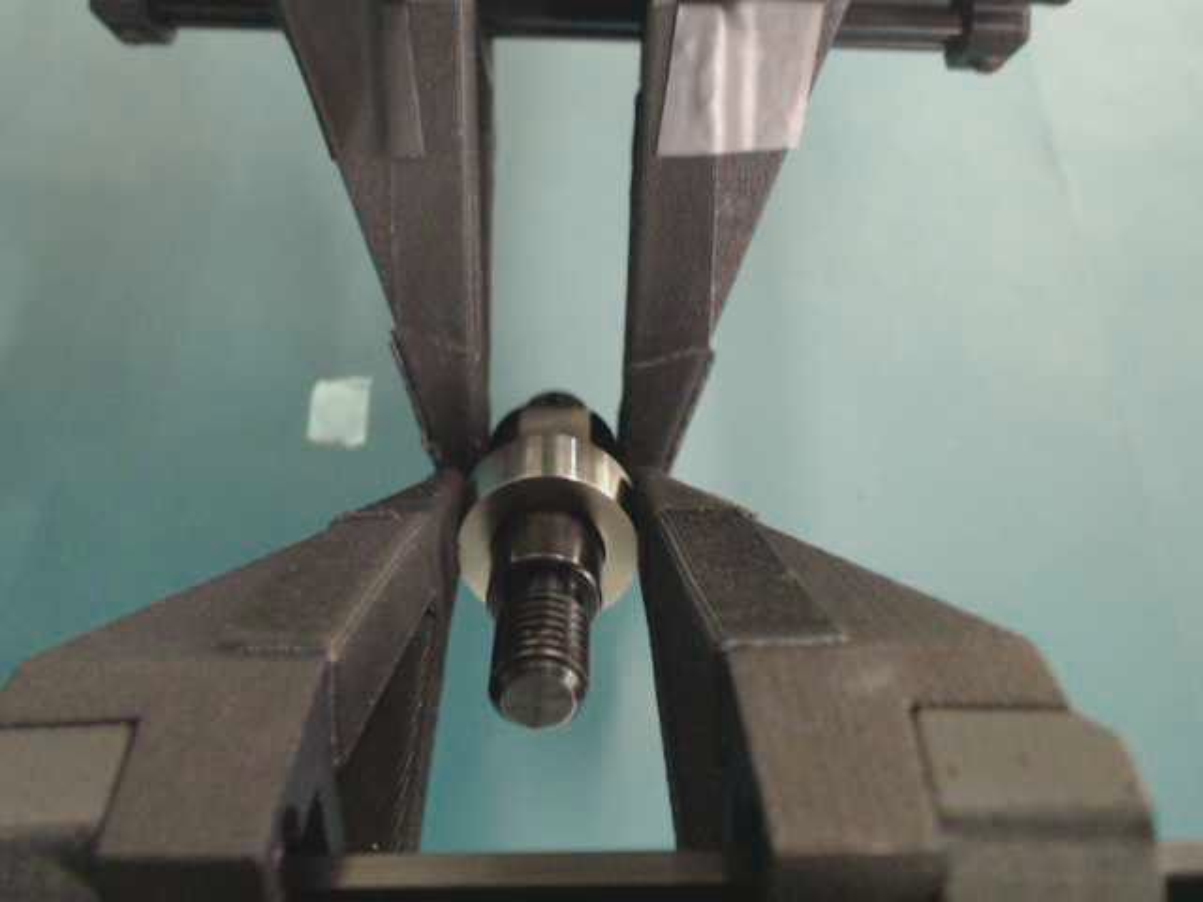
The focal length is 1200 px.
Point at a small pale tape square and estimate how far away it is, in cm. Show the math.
Pixel: (339, 410)
Edges: (308, 409), (368, 413)
Size in pixels = sqrt((368 - 308)^2 + (413 - 409)^2) = 60 px
Actual size ≈ 1.0 cm
Distance from the camera = focal length * actual size / size in pixels = 1200 * 1.0 / 60 = 20.0 cm
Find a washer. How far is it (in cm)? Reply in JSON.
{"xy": [544, 495], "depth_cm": 15.1}
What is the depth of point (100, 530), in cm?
18.8
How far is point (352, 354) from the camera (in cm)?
21.1
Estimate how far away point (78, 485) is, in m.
0.19
